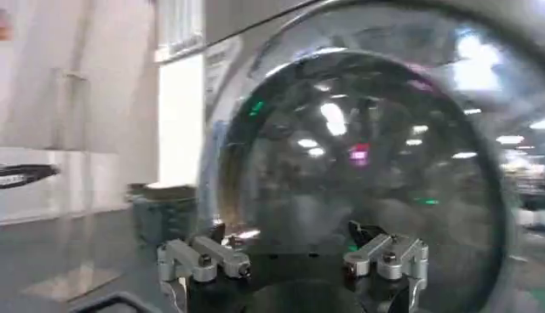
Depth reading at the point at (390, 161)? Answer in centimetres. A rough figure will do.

36cm

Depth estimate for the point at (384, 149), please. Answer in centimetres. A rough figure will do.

37cm

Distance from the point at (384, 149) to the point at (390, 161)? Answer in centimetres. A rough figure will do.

2cm

